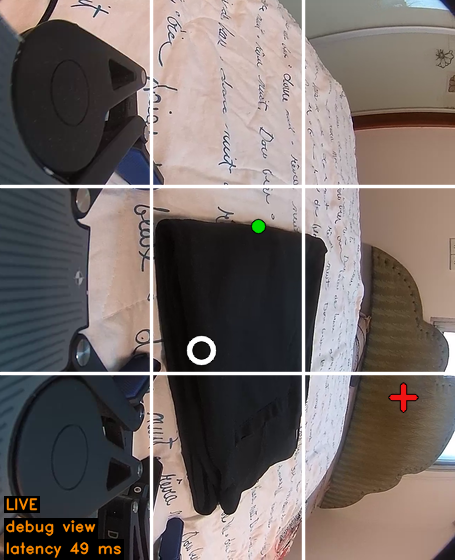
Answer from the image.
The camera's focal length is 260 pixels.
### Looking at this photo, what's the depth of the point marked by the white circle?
0.140 meters.

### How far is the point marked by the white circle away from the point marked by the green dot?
0.103 meters.

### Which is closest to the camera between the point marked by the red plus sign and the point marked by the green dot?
The point marked by the green dot.

